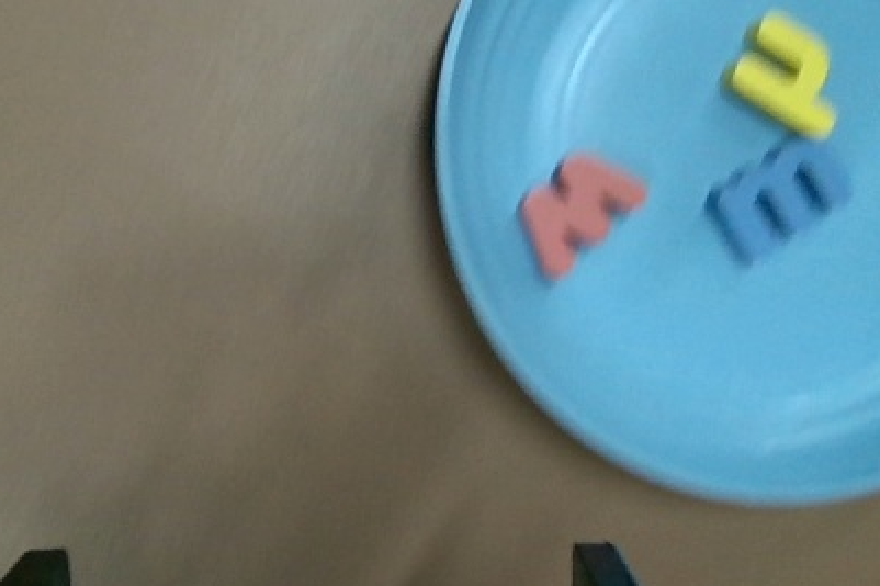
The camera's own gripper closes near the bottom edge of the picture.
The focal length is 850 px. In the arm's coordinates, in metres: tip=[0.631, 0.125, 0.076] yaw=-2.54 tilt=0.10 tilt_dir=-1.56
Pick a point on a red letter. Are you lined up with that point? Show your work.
Red letter: at (580, 211)
Where the gripper would land: (324, 445)
Offset right in the image ~ 0.072 m
Offset up in the image ~ 0.067 m
Image right, in the arm's axes = (cos(yaw), sin(yaw)) = (cos(-2.54), sin(-2.54)) = (-0.824, -0.566)
Image up, in the arm's axes = (-sin(yaw), cos(yaw)) = (0.566, -0.824)
Move = offset right * image right + offset up * image up = 0.072 * (-0.824, -0.566) + 0.067 * (0.566, -0.824) = (-0.021, -0.096) m
Target = tip + move = (0.631, 0.125) + (-0.021, -0.096) = (0.610, 0.029) m
Distance to move = sqrt((-0.021)**2 + (-0.096)**2) = 0.098 m
Lined up (within 0.02 m)? 0.098 >= 0.02, so no
